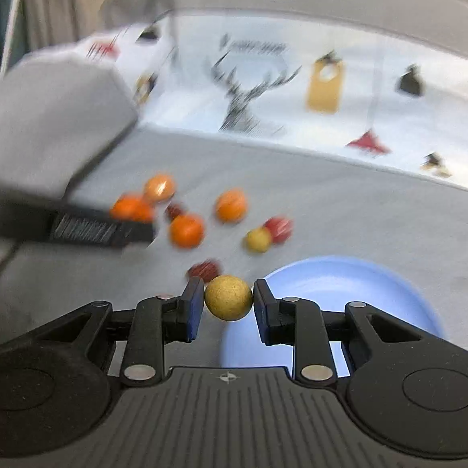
A robot ignoring depth compares the image sizes of the red fruit at x=279, y=225 and the small yellow fruit at x=228, y=294. Would it overestimate or underestimate the true size of the red fruit at x=279, y=225 relative to the small yellow fruit at x=228, y=294?
underestimate
If a printer prints this photo starting from its bottom edge, which of the orange at x=230, y=204 or the small yellow fruit at x=228, y=294 gets printed first?
the small yellow fruit
With one ping from a sonar on the camera, would it pick up the echo off the small yellow fruit at x=228, y=294 before the one off the orange at x=230, y=204?
yes
